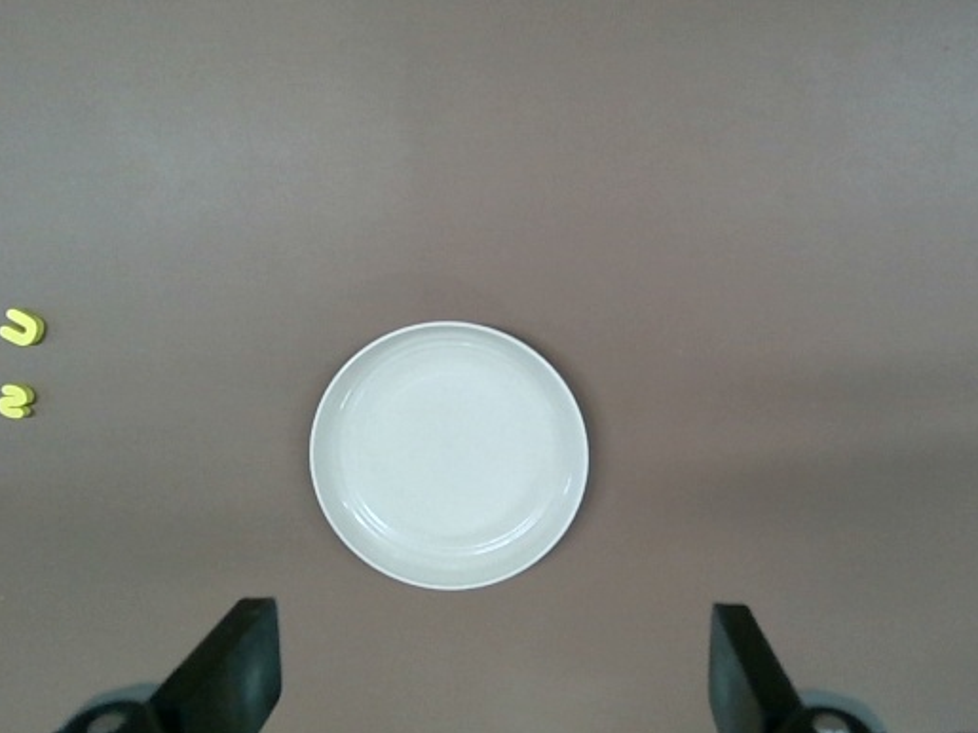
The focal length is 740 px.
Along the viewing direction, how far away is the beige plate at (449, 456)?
21.3 in.
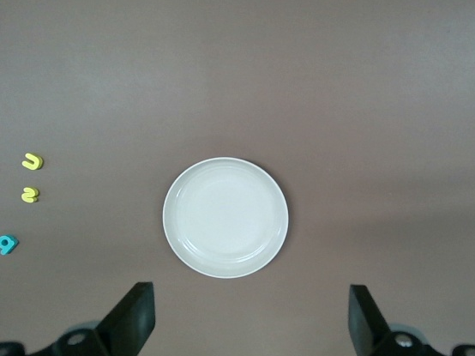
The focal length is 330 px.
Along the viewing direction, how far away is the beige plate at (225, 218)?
21.3 in.
